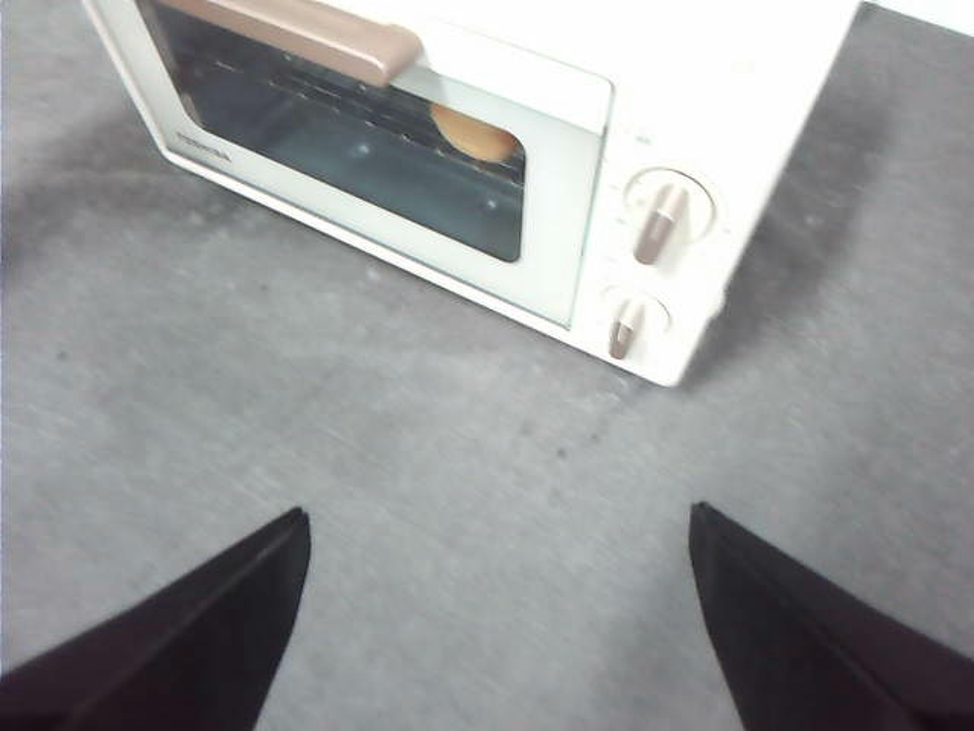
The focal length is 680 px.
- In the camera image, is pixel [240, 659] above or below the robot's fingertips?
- Pixel [240, 659] appears below the robot's fingertips in the camera image.
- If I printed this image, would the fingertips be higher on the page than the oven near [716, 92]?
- No.
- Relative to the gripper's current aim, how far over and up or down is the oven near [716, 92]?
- 73 millimeters right and 73 millimeters up to line up with the oven near [716, 92].
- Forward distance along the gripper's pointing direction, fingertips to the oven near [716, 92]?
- 149 millimeters in the pointing direction.
